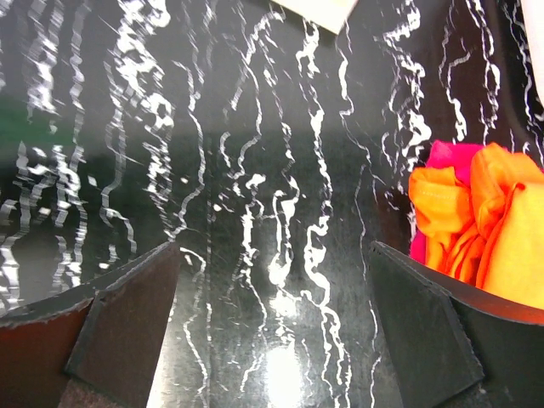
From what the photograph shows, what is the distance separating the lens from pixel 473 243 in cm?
30.5

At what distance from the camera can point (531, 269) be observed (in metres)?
0.256

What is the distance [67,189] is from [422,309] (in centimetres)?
39.1

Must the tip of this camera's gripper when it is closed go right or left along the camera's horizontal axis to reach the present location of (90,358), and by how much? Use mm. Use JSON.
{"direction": "left", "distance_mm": 43}

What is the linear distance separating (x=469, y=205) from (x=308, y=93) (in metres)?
0.217

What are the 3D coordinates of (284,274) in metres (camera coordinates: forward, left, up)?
(0.367, -0.010, -0.074)

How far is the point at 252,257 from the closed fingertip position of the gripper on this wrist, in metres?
0.223

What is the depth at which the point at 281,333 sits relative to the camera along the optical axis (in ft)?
1.174

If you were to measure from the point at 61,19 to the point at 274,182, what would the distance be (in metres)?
0.328

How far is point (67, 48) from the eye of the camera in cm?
39.6

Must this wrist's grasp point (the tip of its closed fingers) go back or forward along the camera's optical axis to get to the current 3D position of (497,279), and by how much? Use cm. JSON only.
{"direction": "forward", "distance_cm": 11.7}

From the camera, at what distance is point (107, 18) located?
405mm

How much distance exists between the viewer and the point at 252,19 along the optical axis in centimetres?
41.4

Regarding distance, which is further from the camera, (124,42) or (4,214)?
(124,42)

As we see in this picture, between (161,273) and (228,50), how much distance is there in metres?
0.354

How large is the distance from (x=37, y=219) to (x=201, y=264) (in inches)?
7.39

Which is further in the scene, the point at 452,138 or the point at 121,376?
the point at 452,138

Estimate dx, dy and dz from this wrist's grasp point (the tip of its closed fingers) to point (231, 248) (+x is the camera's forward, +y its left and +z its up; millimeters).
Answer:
(220, 47, -26)

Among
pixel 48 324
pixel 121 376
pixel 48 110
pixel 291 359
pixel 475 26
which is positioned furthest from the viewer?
pixel 475 26

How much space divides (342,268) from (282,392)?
0.145 m

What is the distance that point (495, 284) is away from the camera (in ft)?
0.879

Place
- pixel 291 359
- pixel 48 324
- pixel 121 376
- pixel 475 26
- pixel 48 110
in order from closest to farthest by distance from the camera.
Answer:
pixel 48 324 → pixel 121 376 → pixel 291 359 → pixel 48 110 → pixel 475 26

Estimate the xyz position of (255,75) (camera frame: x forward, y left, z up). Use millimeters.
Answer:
(403, 24, 161)

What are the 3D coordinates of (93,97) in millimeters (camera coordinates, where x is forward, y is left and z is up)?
(388, 214, 130)

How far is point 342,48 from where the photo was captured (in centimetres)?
41.4

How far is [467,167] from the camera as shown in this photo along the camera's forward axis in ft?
1.109

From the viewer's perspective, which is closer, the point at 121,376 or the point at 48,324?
the point at 48,324
